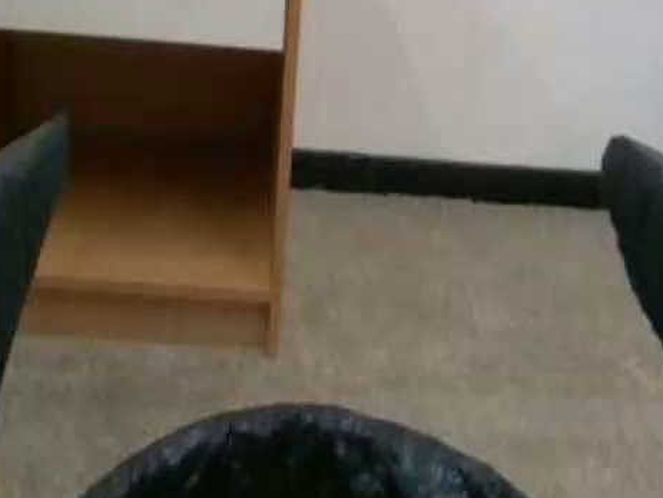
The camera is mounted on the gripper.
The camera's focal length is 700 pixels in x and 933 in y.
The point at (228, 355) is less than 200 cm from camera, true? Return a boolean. true
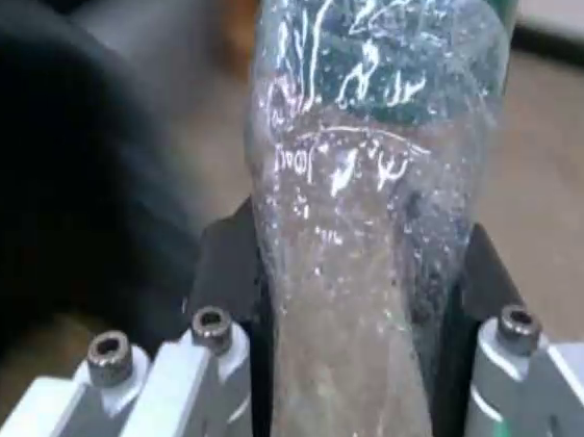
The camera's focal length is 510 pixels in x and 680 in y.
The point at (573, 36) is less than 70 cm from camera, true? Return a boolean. false
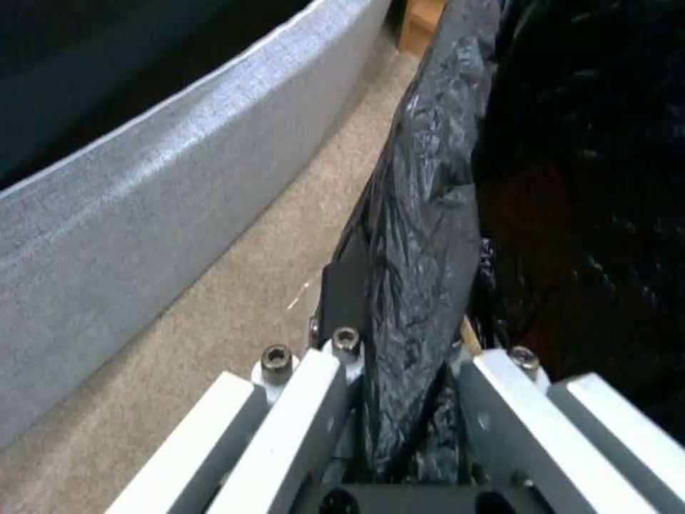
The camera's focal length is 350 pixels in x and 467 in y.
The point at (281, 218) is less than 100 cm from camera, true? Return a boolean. true
